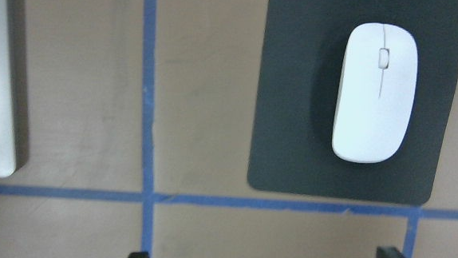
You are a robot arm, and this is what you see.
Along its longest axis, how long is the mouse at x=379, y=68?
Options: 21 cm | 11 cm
11 cm
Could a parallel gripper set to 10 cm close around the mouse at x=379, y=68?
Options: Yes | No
Yes
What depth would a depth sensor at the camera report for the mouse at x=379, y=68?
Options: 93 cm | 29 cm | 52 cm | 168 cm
29 cm
